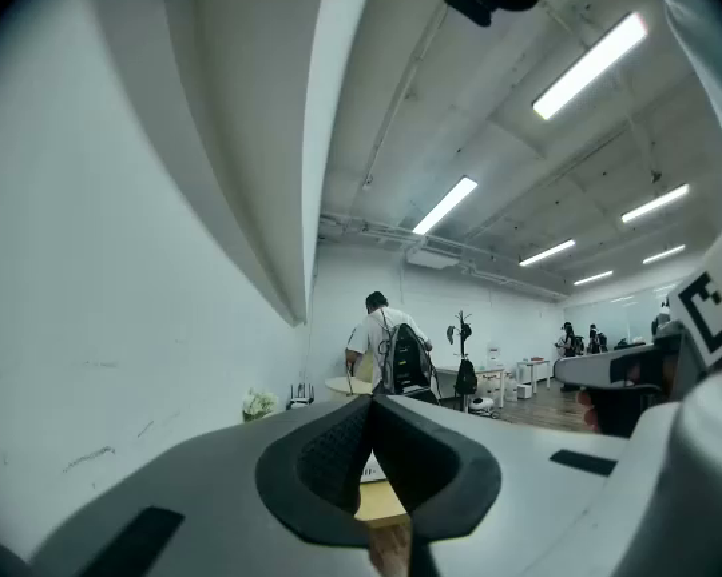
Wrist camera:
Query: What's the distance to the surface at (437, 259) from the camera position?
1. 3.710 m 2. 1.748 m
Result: 1.
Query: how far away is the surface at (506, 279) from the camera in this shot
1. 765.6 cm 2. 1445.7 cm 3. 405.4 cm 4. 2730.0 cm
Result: 3.
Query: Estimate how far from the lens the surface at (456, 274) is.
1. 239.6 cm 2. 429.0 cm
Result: 2.
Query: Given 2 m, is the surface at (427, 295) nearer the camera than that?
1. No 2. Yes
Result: 1.
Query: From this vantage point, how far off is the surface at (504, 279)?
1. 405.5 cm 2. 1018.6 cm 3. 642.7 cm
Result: 1.
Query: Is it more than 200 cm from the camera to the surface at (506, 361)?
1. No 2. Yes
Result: 2.
